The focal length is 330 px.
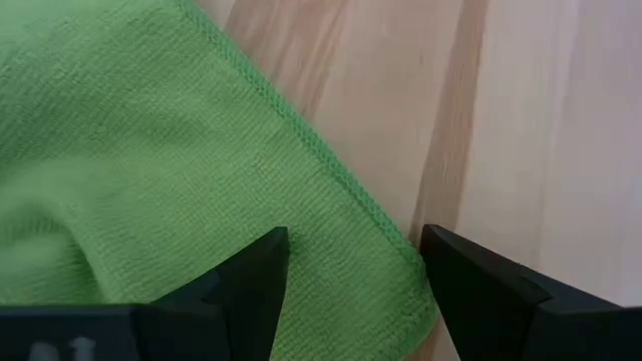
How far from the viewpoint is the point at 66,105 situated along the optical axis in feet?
0.358

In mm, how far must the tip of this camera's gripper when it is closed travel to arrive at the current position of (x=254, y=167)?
42

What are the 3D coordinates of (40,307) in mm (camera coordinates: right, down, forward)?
(-32, 14, 36)

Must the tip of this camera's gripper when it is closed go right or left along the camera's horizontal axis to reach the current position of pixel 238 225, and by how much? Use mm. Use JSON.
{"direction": "left", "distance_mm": 38}

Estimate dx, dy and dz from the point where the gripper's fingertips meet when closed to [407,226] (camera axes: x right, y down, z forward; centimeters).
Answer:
(1.9, -0.5, 0.3)

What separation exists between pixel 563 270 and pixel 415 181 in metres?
0.056

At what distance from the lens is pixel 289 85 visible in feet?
0.410

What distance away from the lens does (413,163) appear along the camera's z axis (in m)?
0.117

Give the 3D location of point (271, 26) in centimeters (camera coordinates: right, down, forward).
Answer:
(-2.1, -6.4, 13.1)

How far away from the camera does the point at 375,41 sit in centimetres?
12.8

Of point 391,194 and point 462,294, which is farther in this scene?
point 391,194

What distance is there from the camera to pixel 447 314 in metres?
0.089

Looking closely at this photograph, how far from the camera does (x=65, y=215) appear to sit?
4.00 inches

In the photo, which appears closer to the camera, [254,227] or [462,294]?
[462,294]

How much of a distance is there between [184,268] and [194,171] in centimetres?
3.2

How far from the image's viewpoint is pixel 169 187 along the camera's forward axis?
10.9cm

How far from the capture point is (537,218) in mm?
111

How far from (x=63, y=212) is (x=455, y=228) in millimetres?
129

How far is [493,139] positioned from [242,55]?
96mm

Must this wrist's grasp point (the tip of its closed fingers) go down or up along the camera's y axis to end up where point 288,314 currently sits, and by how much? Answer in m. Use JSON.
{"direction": "down", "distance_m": 0.022}

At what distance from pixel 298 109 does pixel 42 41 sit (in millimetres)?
89

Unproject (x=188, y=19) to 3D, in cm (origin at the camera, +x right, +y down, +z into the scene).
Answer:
(-4.9, -5.9, 11.6)

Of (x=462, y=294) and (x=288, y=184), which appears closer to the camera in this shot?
(x=462, y=294)

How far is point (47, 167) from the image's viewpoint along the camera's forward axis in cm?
10.9

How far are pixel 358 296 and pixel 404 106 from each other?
0.230 feet
